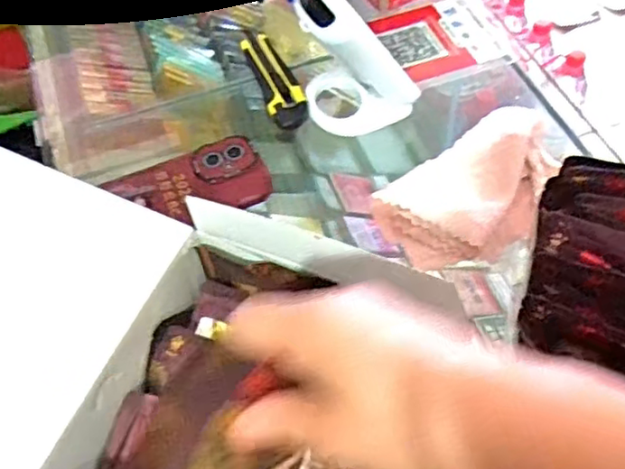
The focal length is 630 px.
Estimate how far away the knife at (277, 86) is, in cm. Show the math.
Opposite edges: (252, 31), (292, 130)
Actual span across the view ≈ 11.2 cm
Span in pixels = √((292 − 252)² + (130 − 31)²) = 107 px
Distance = focal length × actual span / span in pixels = 630 × 11.2 / 107 = 65.9 cm
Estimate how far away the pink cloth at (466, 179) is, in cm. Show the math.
Opposite edges: (383, 236), (544, 125)
Actual span across the view ≈ 17.4 cm
Span in pixels = √((544 − 383)² + (236 − 125)²) = 196 px
Distance = focal length × actual span / span in pixels = 630 × 17.4 / 196 = 55.9 cm
